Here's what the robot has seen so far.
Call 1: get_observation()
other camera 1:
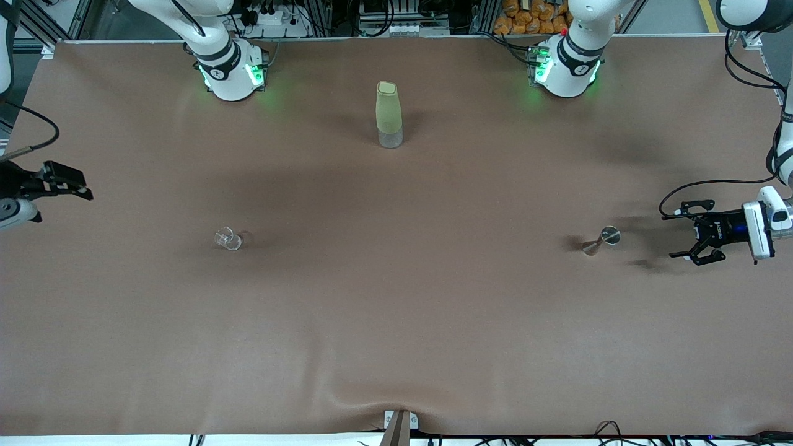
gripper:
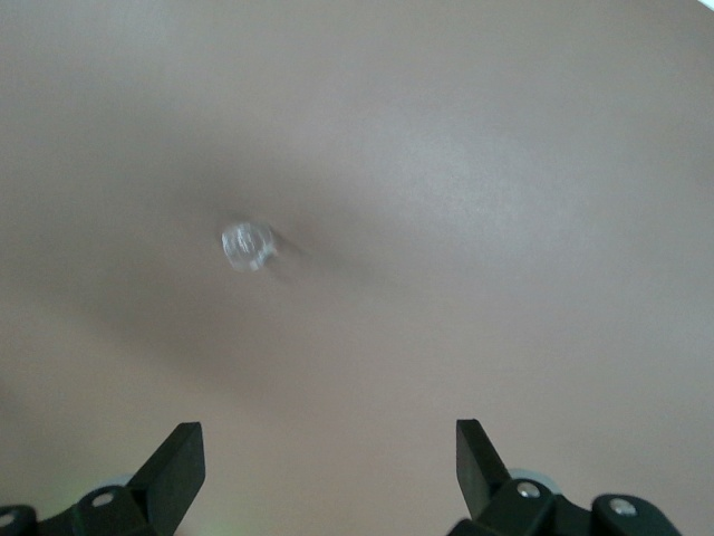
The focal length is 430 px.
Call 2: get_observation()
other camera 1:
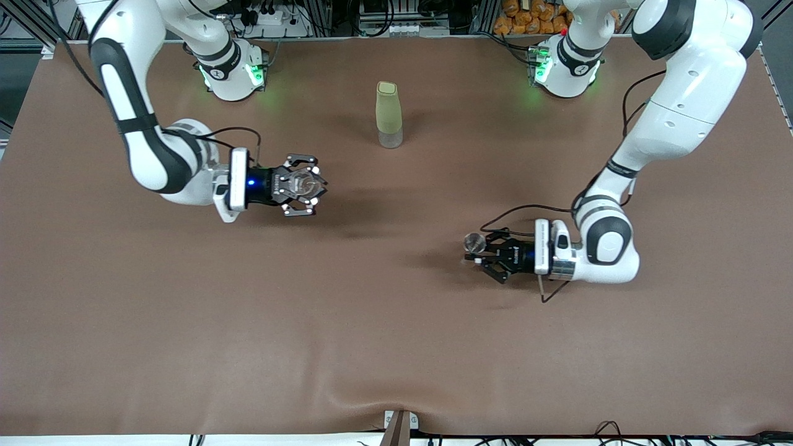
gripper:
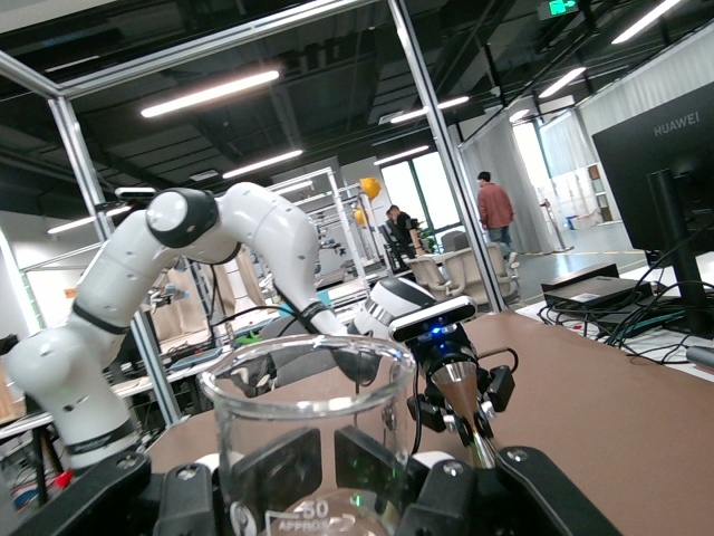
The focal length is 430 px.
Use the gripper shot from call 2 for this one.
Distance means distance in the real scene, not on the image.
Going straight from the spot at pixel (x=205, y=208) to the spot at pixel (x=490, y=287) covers 105.2 cm.
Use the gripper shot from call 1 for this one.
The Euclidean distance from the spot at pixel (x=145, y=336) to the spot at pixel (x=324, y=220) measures 29.5 cm.
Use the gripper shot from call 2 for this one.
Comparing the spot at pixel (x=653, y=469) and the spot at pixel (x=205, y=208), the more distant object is the spot at pixel (x=205, y=208).
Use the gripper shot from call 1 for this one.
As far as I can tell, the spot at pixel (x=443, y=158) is 51.7 cm from the camera.
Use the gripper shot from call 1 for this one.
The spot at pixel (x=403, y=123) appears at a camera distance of 51.1 cm.
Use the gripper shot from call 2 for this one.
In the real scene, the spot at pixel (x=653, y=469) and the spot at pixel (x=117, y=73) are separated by 166.3 cm, point to point.
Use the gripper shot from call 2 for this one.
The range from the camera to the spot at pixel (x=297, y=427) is 9.0 cm.
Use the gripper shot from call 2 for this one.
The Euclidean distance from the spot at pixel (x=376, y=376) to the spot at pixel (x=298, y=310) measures 59.3 cm.
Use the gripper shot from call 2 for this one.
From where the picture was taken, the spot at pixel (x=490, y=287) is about 147.4 cm away.
